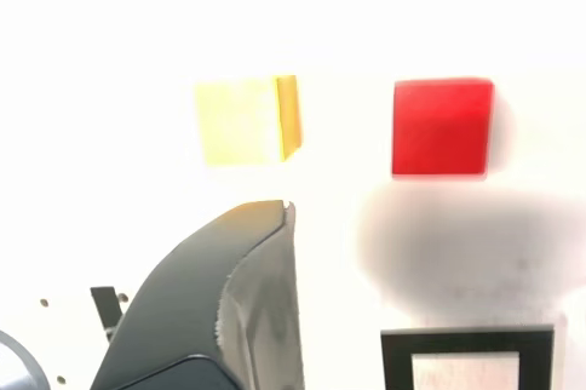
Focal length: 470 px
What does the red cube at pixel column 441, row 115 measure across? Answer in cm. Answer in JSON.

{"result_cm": 4.0}

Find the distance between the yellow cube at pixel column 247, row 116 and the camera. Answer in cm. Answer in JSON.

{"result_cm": 21.4}

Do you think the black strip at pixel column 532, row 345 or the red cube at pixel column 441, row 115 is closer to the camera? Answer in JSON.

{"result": "red cube"}

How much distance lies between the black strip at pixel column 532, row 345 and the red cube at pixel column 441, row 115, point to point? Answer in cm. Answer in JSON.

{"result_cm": 15.4}

